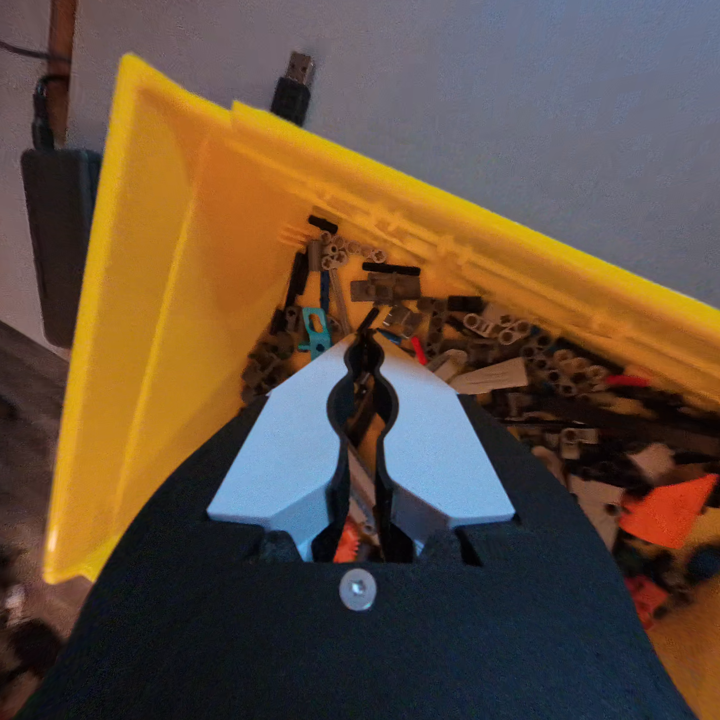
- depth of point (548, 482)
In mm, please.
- The camera is 69 millimeters from point (548, 482).
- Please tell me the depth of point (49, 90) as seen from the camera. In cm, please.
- Point (49, 90) sits about 22.3 centimeters away.
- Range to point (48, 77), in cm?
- Approximately 21.6 centimeters.
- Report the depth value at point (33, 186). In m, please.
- Around 0.213 meters.
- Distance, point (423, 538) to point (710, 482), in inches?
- Somewhere around 6.1 inches.
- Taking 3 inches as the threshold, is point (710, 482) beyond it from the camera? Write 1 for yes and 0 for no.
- 1
